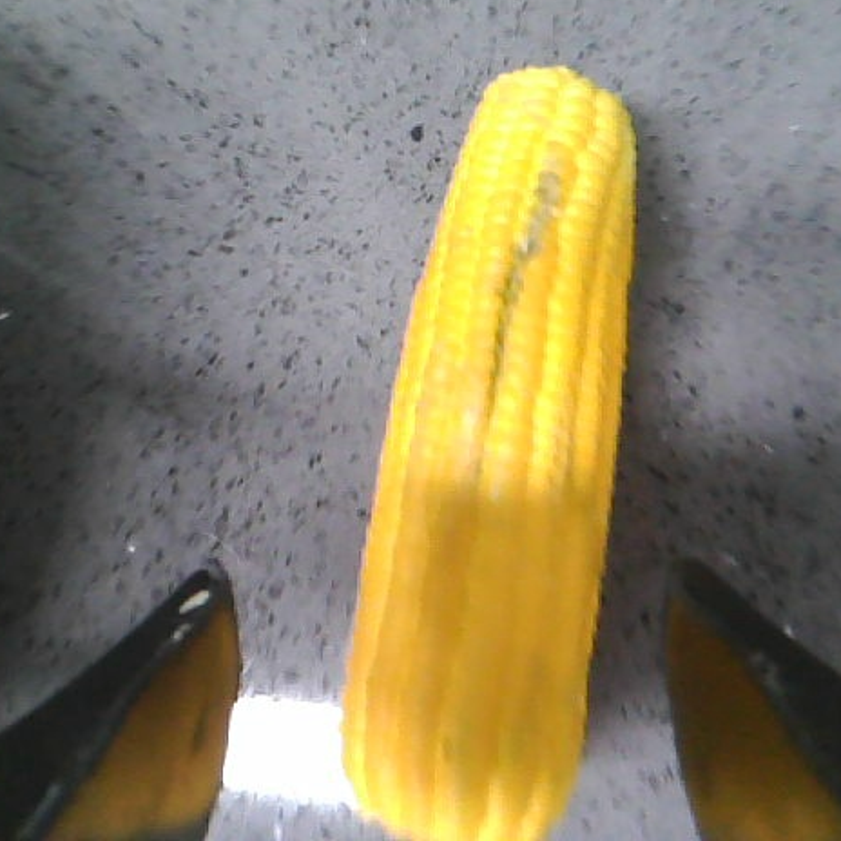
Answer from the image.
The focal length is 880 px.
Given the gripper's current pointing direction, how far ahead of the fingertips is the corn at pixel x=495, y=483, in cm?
about 5.1 cm

